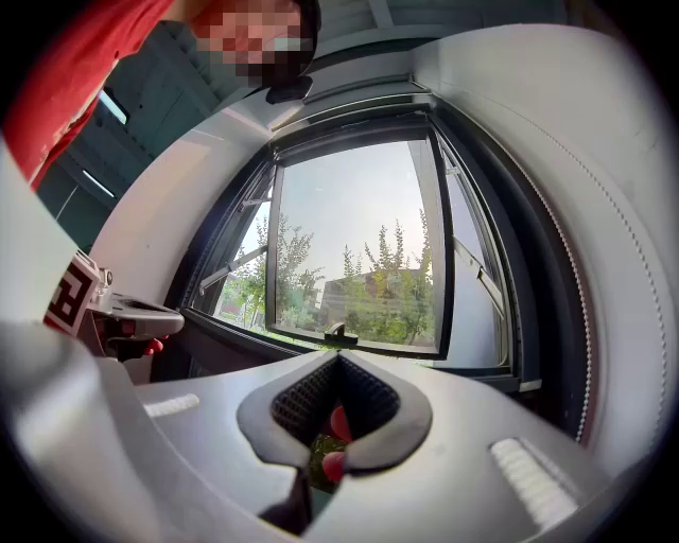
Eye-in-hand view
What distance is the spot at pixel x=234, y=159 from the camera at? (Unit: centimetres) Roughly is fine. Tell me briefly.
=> Somewhere near 48 centimeters.
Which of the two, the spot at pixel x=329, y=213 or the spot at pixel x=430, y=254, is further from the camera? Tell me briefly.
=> The spot at pixel x=329, y=213 is more distant.
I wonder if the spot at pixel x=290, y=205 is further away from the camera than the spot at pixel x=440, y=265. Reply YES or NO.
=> YES
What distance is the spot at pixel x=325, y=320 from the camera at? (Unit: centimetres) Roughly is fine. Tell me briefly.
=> It's roughly 59 centimeters from the lens.
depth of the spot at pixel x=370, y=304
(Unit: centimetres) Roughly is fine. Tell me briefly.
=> Around 53 centimeters.
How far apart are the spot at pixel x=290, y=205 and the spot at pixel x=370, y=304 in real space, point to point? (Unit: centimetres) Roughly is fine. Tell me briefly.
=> Estimated: 52 centimeters.
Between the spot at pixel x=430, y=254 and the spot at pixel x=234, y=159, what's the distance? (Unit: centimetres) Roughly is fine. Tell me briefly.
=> It's about 77 centimeters.
